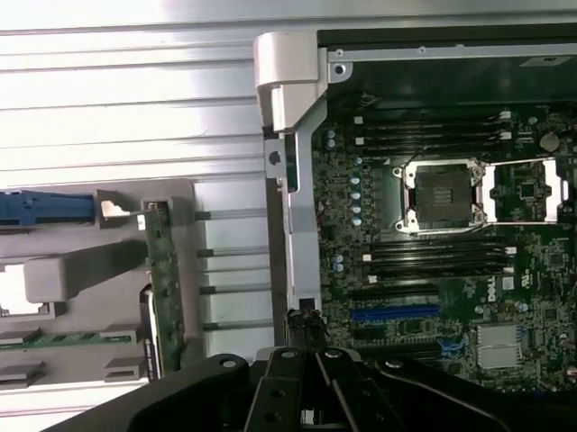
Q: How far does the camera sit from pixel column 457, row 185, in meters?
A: Approximately 0.360 meters
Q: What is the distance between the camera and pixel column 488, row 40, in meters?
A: Approximately 0.210 meters
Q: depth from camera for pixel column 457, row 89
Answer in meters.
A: Approximately 0.309 meters
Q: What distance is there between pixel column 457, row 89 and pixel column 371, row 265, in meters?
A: Approximately 0.178 meters
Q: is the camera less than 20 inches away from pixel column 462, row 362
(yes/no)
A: Yes
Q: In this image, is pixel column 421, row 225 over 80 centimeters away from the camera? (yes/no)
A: No
